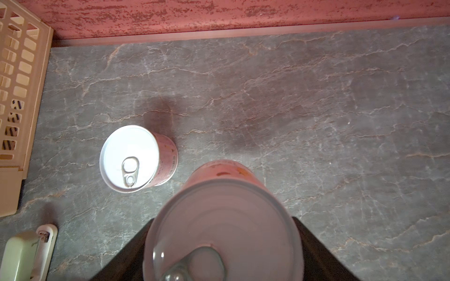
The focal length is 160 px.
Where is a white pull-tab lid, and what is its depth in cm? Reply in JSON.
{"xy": [130, 150], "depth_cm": 19.1}
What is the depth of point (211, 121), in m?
0.250
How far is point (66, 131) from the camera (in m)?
0.272
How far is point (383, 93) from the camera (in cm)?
23.1
